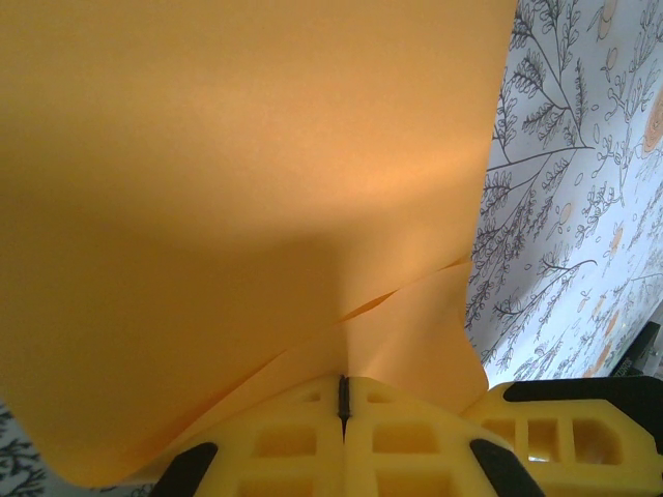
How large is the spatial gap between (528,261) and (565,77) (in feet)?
0.206

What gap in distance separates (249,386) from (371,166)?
0.156 feet

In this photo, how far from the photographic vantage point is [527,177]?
0.407 ft

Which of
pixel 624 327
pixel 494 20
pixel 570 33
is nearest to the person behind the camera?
pixel 494 20

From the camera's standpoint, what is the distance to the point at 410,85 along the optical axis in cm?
7.7

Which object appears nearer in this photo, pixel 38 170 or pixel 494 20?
pixel 38 170

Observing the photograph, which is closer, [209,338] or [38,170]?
[38,170]

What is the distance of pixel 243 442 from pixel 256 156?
45 mm

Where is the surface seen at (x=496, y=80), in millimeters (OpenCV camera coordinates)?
(39, -40, 95)

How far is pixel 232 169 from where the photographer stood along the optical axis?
2.33 inches

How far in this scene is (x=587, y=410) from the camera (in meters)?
0.102

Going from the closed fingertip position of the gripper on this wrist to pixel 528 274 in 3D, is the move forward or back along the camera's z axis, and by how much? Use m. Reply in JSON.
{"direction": "forward", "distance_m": 0.059}

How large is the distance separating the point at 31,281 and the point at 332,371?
0.198 feet

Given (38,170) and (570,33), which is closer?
(38,170)

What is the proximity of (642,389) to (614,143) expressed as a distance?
0.111 meters

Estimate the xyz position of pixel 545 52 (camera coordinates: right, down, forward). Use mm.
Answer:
(56, -52, 106)

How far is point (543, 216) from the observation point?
0.143m

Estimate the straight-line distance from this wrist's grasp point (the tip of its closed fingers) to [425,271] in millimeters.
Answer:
36

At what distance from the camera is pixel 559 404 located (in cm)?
10.7

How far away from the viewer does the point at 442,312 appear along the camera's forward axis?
0.113 m

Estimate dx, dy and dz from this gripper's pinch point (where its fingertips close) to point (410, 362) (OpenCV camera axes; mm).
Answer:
(19, -3, 17)

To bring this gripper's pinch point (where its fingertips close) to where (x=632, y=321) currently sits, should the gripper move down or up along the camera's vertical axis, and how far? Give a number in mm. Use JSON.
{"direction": "down", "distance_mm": 30}

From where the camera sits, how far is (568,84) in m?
0.121

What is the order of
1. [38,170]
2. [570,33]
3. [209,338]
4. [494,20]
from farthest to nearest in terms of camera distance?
[570,33]
[494,20]
[209,338]
[38,170]

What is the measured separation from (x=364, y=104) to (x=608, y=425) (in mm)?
95

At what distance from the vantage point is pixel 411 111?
7.9cm

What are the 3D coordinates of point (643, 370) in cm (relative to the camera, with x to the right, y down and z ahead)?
(32.6, 12.8, 42.2)
